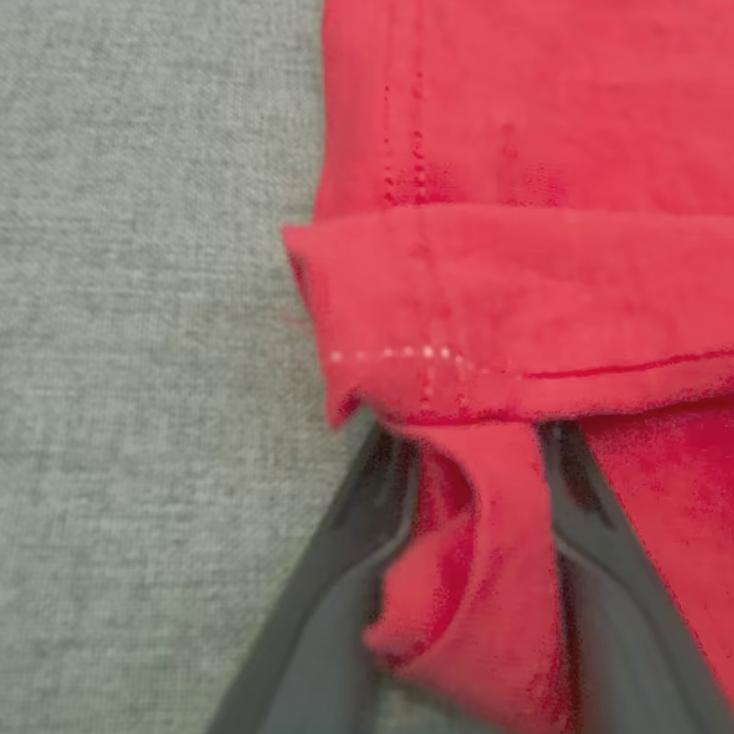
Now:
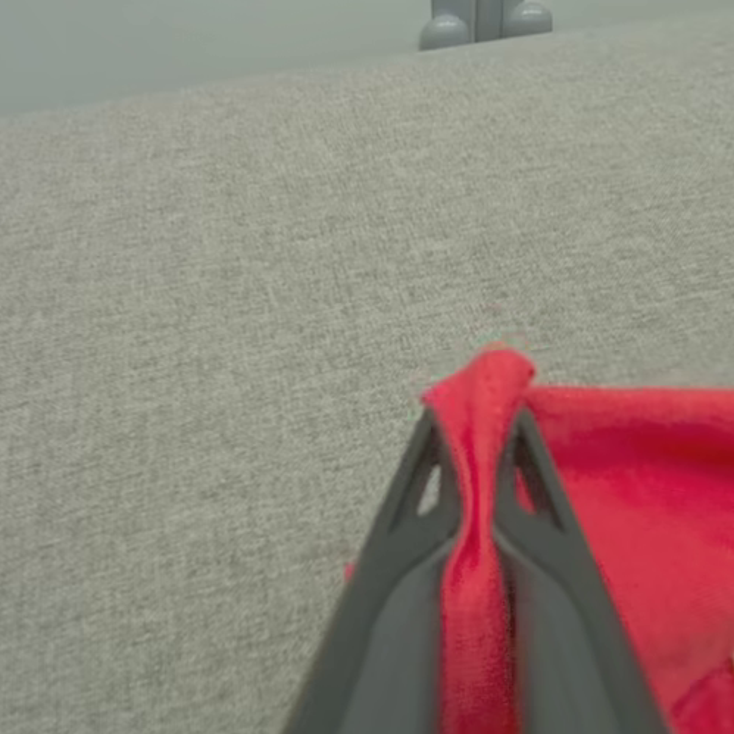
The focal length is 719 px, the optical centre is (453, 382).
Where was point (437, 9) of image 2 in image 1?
out of view
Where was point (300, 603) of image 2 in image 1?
[160, 102]
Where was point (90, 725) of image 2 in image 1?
out of view
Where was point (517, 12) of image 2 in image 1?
out of view
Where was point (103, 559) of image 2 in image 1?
out of view
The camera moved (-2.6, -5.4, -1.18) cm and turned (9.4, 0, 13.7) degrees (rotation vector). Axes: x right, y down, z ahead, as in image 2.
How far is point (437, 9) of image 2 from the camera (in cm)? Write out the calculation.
Match in image 1: out of view, so can't triangulate
Estimated depth ~ 55.1 cm
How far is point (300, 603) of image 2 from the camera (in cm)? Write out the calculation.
Match in image 1: (160, 102)
Lens distortion: small
With the camera's turn undone = (160, 102) rotated by (-9.4, 0, -13.7) degrees = (130, 302)
Disparity in y = 302 - 603 = -301 px
Pixels from centre = 302 - 382 = -80 px
Depth = (focal length * move down - pixels from centre * move ahead) / disparity = (719 * (-5.4) - (-80) * (-1.18)) / (-301) = (-3882.6 - 94.4) / (-301) = -3977 / (-301) = 13.2 cm
